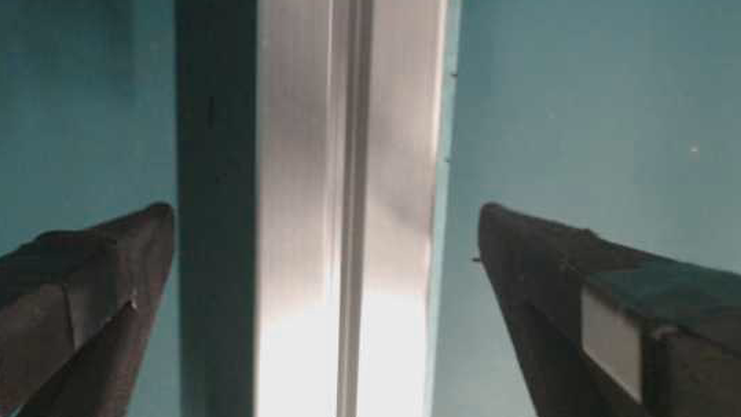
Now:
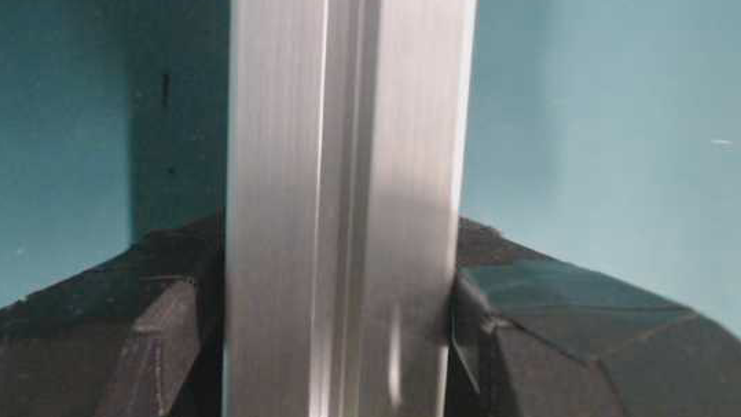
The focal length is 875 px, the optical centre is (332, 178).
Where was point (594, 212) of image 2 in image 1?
[590, 212]
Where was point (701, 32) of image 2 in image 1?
[684, 55]
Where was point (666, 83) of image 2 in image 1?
[653, 99]
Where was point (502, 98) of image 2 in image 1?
[508, 114]
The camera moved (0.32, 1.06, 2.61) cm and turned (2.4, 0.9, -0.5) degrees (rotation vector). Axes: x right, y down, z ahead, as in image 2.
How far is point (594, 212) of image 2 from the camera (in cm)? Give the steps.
Same point in image 1: (590, 212)
Lens distortion: small
With the camera's turn undone = (590, 212) rotated by (-2.4, -0.9, 0.5) degrees = (575, 251)
Disparity in y = 251 − 212 = 39 px
Pixels from centre = 251 − 178 = 73 px
Depth = (focal length × move down − pixels from centre × move ahead) / disparity = (875 × 1.06 − 73 × 2.61) / 39 = (927.5 − 190.53) / 39 = 736.97 / 39 = 18.9 cm
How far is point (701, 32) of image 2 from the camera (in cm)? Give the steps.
Same point in image 1: (684, 55)
Lens distortion: small
With the camera's turn undone = (684, 55) rotated by (-2.4, -0.9, 0.5) degrees = (667, 96)
Disparity in y = 96 − 32 = 64 px
Pixels from centre = 96 − 178 = -82 px
Depth = (focal length × move down − pixels from centre × move ahead) / disparity = (875 × 1.06 − (-82) × 2.61) / 64 = (927.5 − (-214.02)) / 64 = 1141.52 / 64 = 17.8 cm
